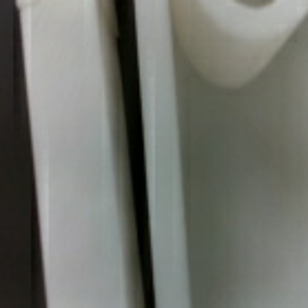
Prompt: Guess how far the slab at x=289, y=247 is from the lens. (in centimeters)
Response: 8.3 cm

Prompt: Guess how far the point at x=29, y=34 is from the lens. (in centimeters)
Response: 9.2 cm

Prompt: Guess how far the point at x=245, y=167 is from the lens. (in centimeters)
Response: 8.5 cm

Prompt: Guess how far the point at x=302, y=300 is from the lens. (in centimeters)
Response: 8.3 cm

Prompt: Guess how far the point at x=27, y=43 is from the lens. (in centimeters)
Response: 9.2 cm

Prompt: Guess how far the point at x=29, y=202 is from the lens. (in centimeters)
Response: 12.0 cm

